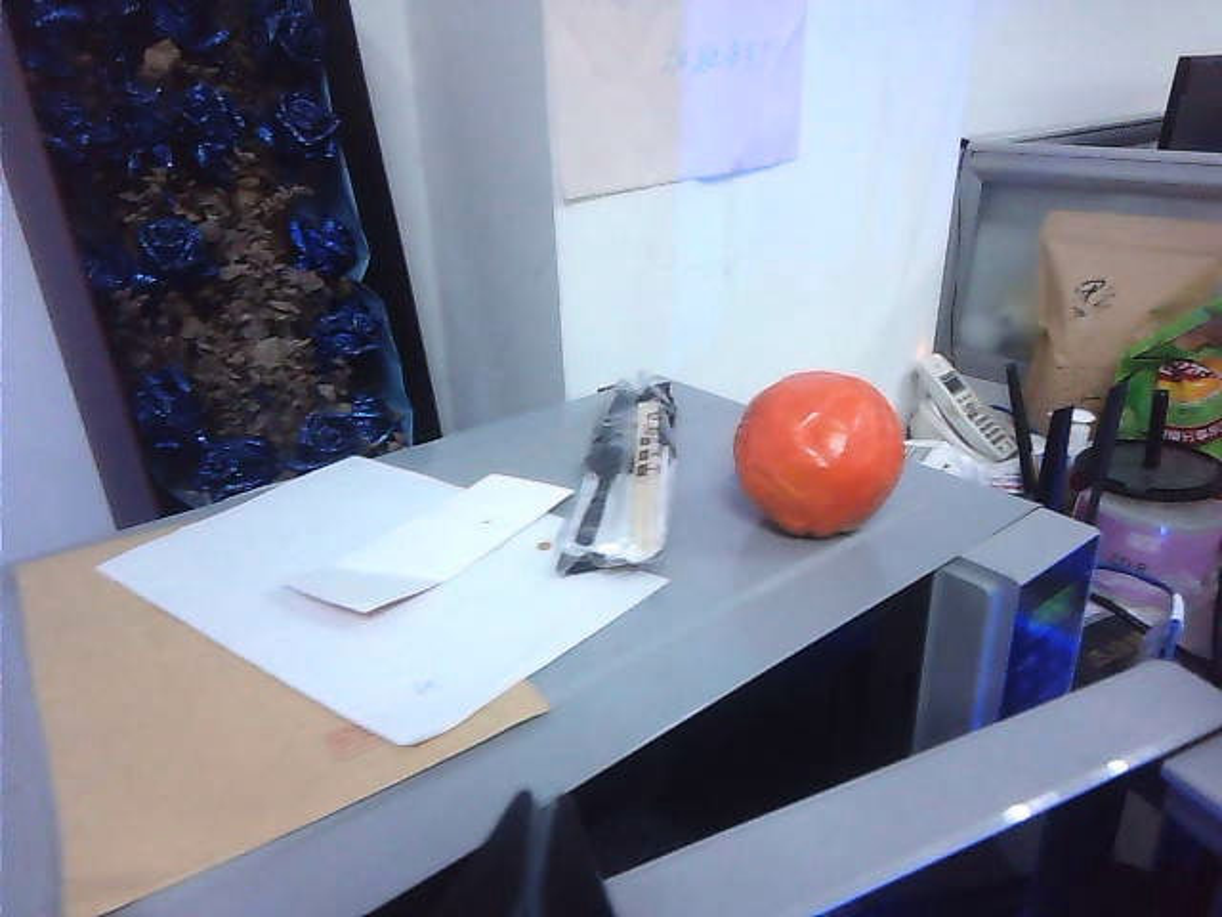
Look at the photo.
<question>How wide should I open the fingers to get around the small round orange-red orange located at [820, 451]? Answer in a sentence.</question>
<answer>I'd estimate 7.5 cm.</answer>
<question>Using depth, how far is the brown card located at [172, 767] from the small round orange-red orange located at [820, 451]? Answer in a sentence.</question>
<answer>I get 26.3 cm.</answer>
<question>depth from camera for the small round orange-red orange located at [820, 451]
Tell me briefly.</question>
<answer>Looks like 36.7 cm.</answer>
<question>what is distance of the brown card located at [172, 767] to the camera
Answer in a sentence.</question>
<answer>The brown card located at [172, 767] sits about 27.4 cm away.</answer>
